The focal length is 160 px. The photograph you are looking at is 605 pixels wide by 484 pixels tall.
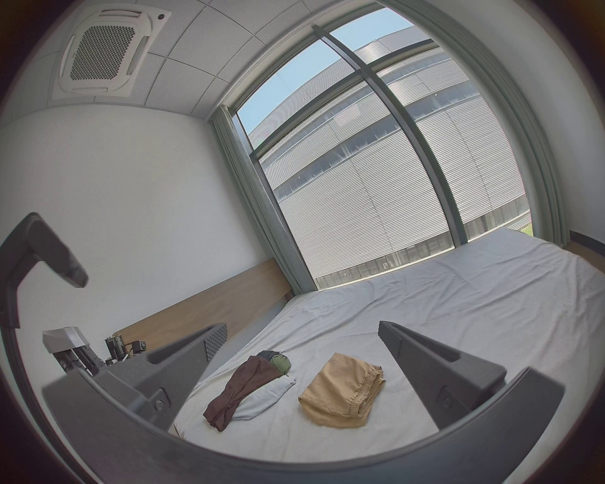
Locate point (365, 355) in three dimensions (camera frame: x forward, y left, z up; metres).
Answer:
(0.543, -0.248, -0.446)

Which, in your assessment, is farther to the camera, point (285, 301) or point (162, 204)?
point (285, 301)

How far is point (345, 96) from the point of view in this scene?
3.829 ft

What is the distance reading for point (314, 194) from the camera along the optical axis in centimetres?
151.8

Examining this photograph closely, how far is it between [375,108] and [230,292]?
1944 millimetres

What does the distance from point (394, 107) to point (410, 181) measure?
60.5cm

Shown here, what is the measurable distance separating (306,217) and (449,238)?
4.247ft

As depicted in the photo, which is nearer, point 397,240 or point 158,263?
point 158,263

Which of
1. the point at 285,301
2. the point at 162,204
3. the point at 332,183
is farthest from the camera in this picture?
the point at 285,301

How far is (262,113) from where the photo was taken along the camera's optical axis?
1.578 metres

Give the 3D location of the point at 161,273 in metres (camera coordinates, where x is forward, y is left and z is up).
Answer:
(0.868, 0.939, -0.205)

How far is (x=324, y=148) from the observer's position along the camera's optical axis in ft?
4.526

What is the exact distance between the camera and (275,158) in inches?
64.53

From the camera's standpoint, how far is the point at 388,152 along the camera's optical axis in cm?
114.1

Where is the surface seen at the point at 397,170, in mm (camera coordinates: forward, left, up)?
(1142, -766, 577)

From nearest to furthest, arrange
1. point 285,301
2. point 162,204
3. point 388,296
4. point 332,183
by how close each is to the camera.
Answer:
point 388,296, point 162,204, point 332,183, point 285,301

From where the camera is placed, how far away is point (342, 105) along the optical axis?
1.203m

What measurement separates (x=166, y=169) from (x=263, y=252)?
1.260 metres

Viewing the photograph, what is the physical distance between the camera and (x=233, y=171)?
1.689m

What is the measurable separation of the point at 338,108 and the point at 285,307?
6.304 ft

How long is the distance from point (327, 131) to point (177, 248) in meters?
1.598

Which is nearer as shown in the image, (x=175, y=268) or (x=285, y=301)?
(x=175, y=268)

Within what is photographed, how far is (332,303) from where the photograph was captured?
1145 mm
